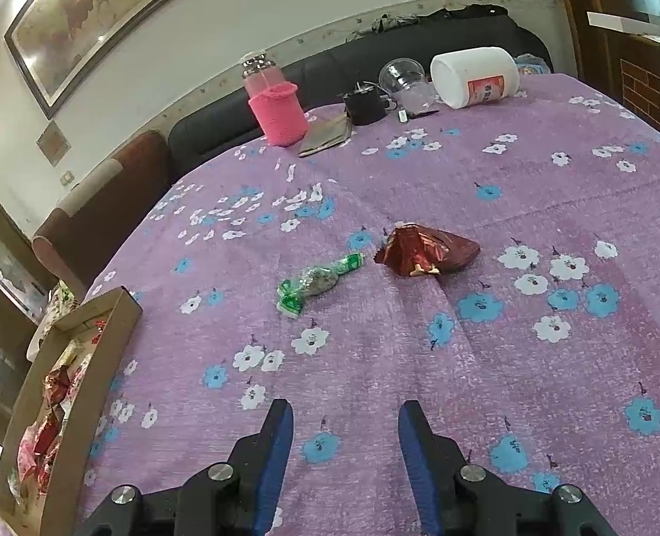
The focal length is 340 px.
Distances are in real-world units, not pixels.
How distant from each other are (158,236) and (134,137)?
1.780 m

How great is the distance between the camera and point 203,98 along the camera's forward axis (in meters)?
1.614

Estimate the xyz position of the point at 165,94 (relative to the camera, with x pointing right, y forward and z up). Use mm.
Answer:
(-950, 1594, 1051)

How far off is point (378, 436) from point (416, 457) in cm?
7.3

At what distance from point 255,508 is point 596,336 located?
0.591ft

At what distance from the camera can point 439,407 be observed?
0.148m

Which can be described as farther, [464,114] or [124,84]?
[124,84]

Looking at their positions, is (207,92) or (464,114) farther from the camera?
(207,92)

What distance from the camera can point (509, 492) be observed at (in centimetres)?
5.7

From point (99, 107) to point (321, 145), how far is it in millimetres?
2069

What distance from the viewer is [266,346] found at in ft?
0.753

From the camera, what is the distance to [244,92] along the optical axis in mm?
1427

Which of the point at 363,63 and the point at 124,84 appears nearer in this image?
the point at 363,63

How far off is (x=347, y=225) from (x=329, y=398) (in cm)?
16.1

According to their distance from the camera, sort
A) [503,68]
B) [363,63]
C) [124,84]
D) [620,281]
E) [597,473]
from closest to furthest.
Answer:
[597,473]
[620,281]
[503,68]
[363,63]
[124,84]

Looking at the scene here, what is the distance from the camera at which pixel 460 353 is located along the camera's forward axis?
165 millimetres

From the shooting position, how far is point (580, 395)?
4.68 inches

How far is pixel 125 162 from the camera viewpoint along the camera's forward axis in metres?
1.461

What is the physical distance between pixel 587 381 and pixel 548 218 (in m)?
0.134

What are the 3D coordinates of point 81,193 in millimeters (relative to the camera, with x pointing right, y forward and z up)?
(-1139, 1211, 397)

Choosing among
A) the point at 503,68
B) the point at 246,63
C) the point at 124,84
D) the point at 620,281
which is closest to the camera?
the point at 620,281

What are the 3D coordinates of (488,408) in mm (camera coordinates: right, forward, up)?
(77, 137, -65)

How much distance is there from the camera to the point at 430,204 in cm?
27.5
